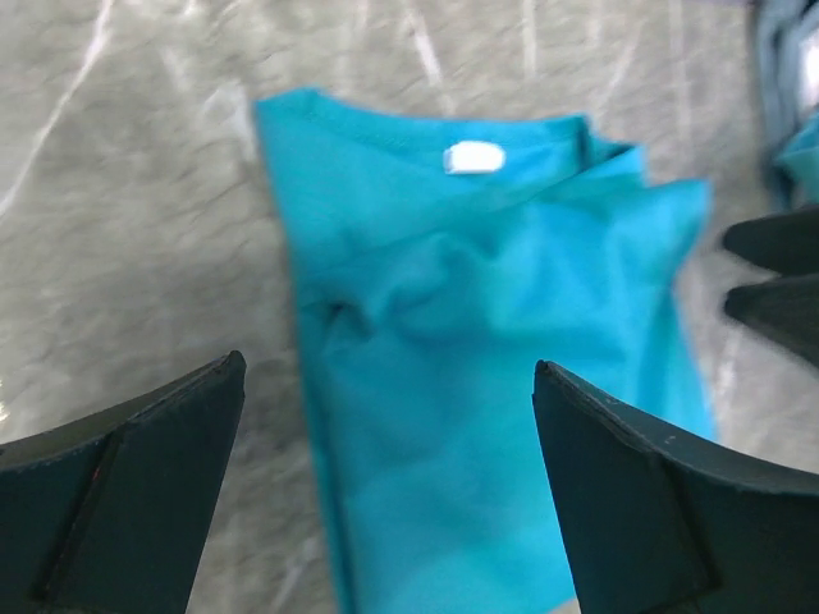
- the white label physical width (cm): 1.5
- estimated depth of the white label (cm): 22.9
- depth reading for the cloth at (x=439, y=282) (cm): 17.3
